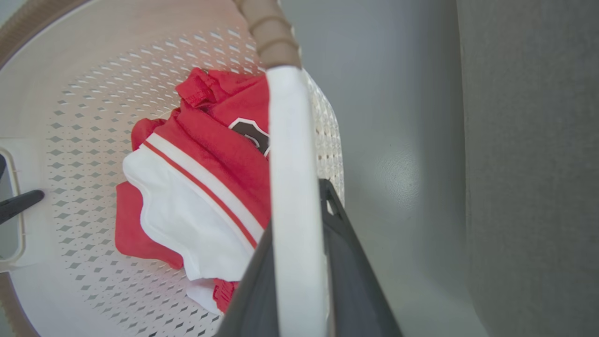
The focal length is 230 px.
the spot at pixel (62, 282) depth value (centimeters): 18.5
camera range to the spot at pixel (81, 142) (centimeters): 19.8
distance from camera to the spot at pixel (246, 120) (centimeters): 17.1
